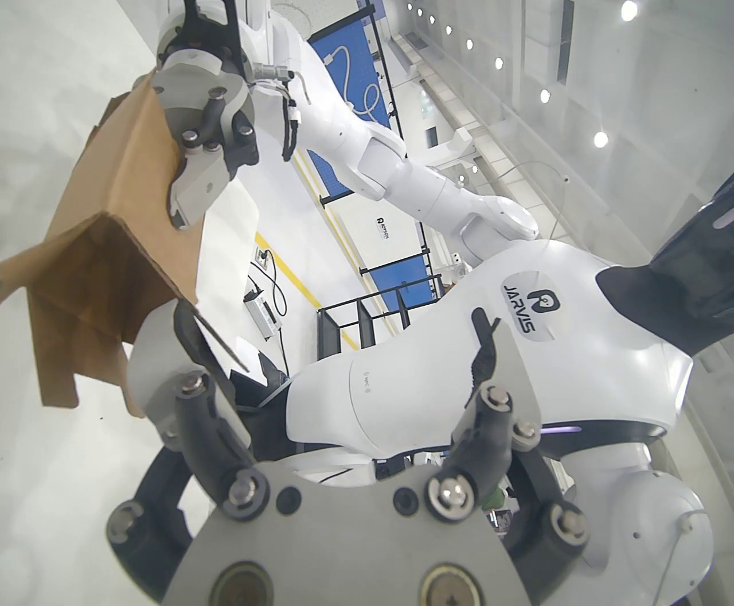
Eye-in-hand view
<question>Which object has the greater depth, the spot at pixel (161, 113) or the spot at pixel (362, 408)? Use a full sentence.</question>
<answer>Comparing the spot at pixel (161, 113) with the spot at pixel (362, 408), the object at greater depth is the spot at pixel (362, 408).</answer>
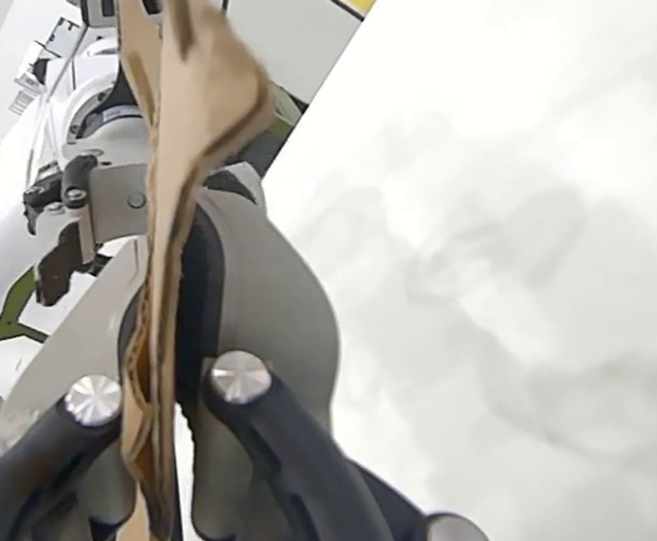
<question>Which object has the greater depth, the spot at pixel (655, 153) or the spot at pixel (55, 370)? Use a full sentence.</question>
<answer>Comparing the spot at pixel (655, 153) with the spot at pixel (55, 370), the object at greater depth is the spot at pixel (655, 153).</answer>
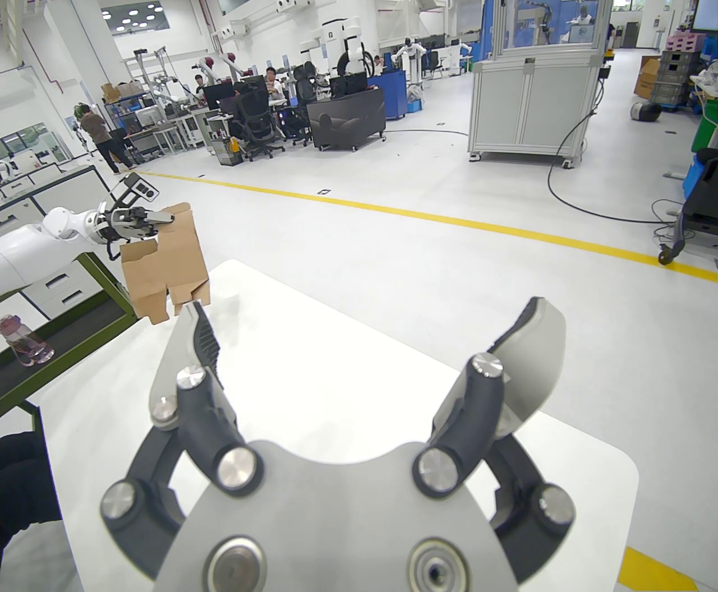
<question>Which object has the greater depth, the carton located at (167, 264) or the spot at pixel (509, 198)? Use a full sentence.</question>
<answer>Comparing the carton located at (167, 264) with the spot at pixel (509, 198), the object at greater depth is the spot at pixel (509, 198).</answer>
